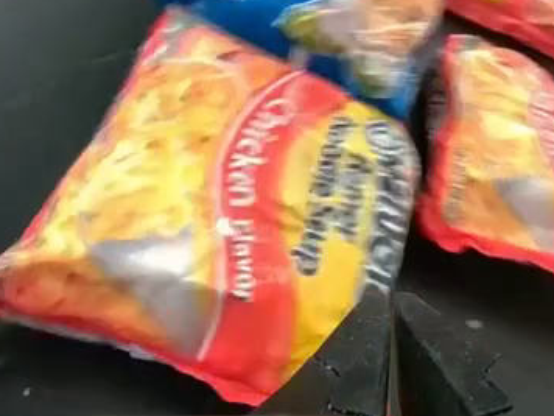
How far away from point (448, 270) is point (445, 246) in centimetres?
2.2

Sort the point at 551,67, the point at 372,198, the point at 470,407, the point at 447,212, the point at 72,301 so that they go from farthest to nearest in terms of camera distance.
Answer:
the point at 551,67 > the point at 447,212 > the point at 372,198 > the point at 72,301 > the point at 470,407

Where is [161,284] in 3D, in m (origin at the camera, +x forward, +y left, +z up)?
(0.128, 0.028, -0.019)

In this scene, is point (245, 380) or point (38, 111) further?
point (38, 111)

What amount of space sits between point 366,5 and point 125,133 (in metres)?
0.134

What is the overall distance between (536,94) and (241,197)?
170mm

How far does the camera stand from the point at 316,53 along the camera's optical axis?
201mm

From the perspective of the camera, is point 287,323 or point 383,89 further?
point 383,89

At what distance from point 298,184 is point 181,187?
3.3 cm

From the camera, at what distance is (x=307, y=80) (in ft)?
0.591

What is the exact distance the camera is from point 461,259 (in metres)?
0.210

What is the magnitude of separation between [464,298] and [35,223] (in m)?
0.156

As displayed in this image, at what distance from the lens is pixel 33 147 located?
0.182 meters

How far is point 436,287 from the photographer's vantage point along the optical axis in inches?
7.85

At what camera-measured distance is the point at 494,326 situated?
0.197 metres

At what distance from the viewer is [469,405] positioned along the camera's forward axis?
57 mm

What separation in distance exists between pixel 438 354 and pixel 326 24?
0.549ft

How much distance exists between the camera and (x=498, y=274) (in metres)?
0.212

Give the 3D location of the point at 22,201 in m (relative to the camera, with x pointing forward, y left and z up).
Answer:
(0.172, 0.080, 0.002)

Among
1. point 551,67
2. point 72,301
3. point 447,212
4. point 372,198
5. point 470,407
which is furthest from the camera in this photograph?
point 551,67

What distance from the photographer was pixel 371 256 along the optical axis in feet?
0.486

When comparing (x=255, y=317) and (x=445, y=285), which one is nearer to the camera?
(x=255, y=317)

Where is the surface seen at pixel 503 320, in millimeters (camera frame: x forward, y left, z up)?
(200, -95, -47)
